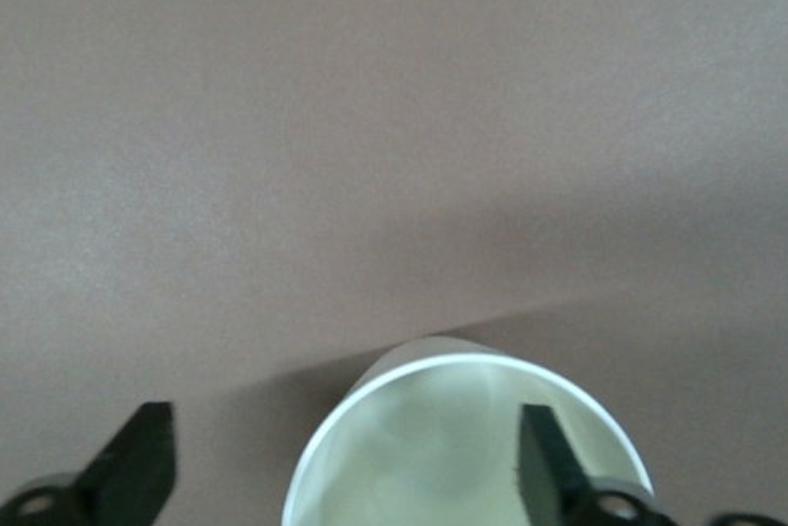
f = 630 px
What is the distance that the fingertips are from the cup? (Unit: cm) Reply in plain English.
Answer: Right now, the cup is 5.2cm from the gripper tips.
